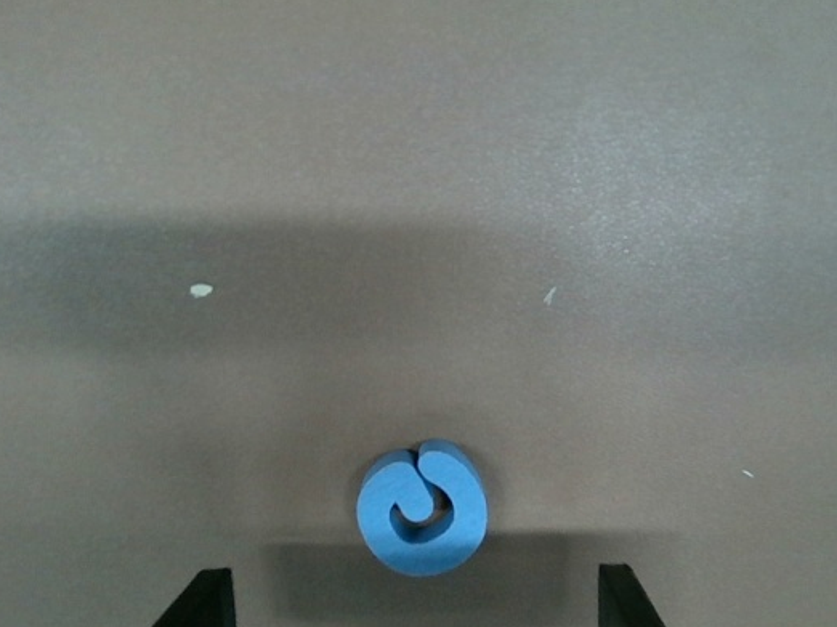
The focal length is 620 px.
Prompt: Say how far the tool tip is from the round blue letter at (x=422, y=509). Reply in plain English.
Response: The round blue letter at (x=422, y=509) sits 27 mm from the gripper's fingertips.

